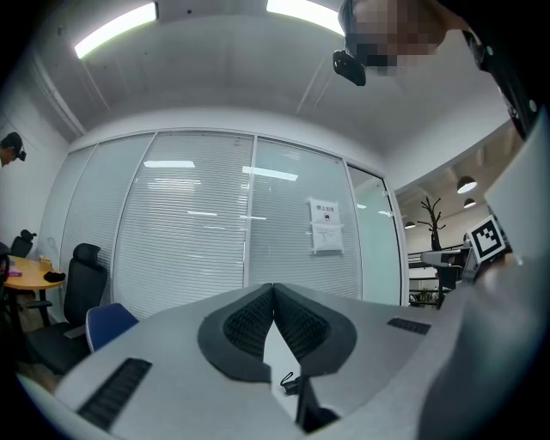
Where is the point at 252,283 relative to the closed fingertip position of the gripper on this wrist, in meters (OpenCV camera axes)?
(-0.146, 0.359, 0.676)

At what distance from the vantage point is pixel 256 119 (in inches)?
43.85

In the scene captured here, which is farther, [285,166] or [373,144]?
[373,144]

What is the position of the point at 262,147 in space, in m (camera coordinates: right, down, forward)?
(-0.097, -0.642, 1.056)

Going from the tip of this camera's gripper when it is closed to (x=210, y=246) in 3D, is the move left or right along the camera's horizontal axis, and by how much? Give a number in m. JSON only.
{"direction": "left", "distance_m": 0.409}

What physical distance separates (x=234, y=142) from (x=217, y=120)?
1.090ft

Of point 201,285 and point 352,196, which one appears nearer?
point 201,285

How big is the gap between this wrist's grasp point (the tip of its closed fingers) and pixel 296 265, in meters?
0.832

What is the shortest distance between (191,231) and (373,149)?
8.190 feet

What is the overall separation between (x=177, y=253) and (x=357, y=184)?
177.0 centimetres

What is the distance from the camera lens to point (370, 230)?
3.856ft

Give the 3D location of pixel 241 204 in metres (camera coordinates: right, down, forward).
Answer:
(-0.223, -0.111, 0.895)

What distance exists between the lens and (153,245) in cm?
66.8

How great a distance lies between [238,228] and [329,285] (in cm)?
81.0

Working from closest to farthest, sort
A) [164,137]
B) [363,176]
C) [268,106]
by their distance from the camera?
[164,137] < [268,106] < [363,176]

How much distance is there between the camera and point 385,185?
4.700ft

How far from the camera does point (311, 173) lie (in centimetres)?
111.2

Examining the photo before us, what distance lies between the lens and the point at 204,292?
69.0 centimetres

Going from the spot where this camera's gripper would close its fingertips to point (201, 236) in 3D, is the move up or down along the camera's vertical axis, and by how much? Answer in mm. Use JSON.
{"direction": "down", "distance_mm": 57}

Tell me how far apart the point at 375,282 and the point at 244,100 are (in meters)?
2.418

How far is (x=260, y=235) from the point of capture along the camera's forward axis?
87.4cm

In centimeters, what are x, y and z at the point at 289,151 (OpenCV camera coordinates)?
(14.5, -63.2, 111.4)

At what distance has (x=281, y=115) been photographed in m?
1.216

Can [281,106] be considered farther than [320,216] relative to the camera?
Yes

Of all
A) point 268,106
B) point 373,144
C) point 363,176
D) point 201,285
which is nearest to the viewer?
point 201,285

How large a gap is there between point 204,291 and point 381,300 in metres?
1.660

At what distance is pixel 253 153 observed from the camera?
101.7 cm
